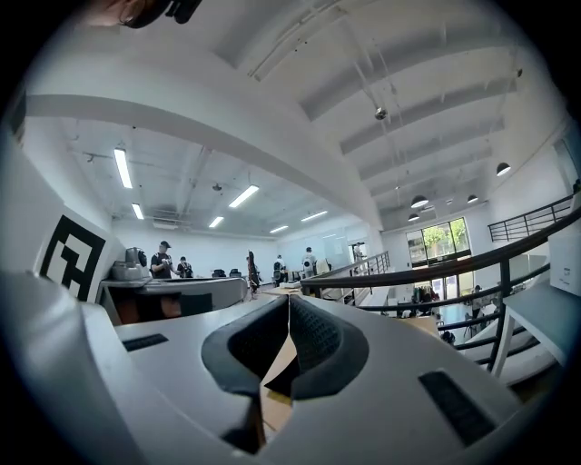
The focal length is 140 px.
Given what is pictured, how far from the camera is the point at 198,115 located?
73.3 cm

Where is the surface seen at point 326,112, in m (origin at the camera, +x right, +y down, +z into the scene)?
(0.659, -2.104, 1.993)

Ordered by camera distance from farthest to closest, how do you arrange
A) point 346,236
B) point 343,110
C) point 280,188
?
point 346,236 → point 280,188 → point 343,110

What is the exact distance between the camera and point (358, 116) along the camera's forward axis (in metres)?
2.328

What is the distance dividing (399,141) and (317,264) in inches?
165.40

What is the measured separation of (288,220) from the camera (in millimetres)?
7327

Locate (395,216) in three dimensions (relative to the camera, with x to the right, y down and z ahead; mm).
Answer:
(5180, -582, 5749)

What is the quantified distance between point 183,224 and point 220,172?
336.1 centimetres

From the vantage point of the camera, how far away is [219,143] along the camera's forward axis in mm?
977

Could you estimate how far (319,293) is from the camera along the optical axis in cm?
117.0

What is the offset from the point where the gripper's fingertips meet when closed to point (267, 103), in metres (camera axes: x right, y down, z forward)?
(-0.280, -1.638, 1.269)

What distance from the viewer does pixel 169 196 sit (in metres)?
3.710

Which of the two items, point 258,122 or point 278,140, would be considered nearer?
point 258,122

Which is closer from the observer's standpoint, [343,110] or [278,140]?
[278,140]

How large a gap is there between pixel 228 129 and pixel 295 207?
19.073ft

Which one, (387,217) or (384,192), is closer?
(384,192)

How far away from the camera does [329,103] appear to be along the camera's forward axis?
1887 millimetres

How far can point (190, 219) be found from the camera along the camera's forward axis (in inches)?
207.16

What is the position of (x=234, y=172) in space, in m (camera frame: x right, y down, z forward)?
(-1.582, -1.616, 3.610)

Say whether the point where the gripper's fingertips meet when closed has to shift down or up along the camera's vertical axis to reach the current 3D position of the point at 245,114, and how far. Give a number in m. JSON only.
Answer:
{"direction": "up", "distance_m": 1.168}

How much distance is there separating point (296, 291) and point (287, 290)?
8.05 inches

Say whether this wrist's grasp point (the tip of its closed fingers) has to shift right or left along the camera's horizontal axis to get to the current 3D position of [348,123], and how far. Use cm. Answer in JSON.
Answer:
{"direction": "right", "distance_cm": 133.0}

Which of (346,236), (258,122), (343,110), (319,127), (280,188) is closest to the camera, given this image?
(258,122)

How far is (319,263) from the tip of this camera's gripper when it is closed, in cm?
373.1

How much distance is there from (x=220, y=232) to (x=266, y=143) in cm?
580.2

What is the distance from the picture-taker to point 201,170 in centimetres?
300.3

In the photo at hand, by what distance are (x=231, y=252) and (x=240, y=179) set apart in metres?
3.777
